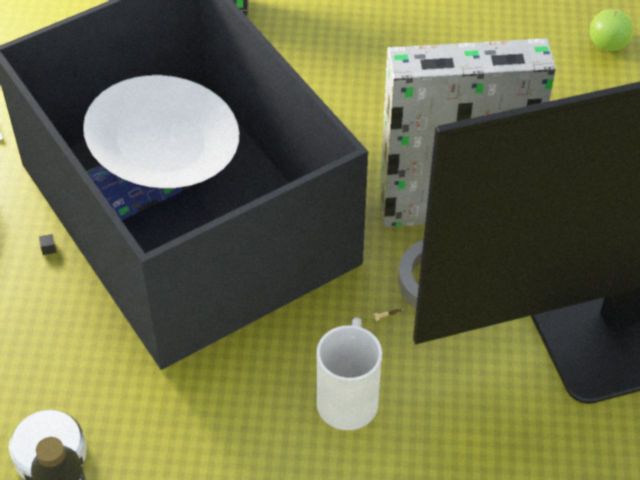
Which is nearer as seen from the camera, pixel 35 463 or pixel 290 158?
pixel 35 463

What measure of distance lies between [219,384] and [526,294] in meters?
0.388

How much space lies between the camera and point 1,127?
71.97 inches

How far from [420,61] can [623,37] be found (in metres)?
0.504

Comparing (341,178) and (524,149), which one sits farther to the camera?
(341,178)

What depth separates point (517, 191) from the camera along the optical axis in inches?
51.49

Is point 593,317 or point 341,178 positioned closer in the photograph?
point 341,178

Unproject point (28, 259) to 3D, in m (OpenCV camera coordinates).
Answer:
(-0.381, 0.026, 1.683)

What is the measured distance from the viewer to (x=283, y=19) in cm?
196.8

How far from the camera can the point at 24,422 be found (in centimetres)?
149.2

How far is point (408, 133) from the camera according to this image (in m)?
1.575

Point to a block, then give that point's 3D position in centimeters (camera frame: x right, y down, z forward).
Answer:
(47,244), at (-35.5, 0.6, 167.5)

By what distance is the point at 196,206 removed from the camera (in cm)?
173.5

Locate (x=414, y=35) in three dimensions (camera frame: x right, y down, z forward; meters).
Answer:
(0.143, -0.310, 1.947)

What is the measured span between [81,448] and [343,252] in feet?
1.337

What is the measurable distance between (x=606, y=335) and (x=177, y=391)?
53.4 cm

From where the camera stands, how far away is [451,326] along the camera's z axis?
58.00 inches

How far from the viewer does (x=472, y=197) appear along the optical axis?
1.293 metres
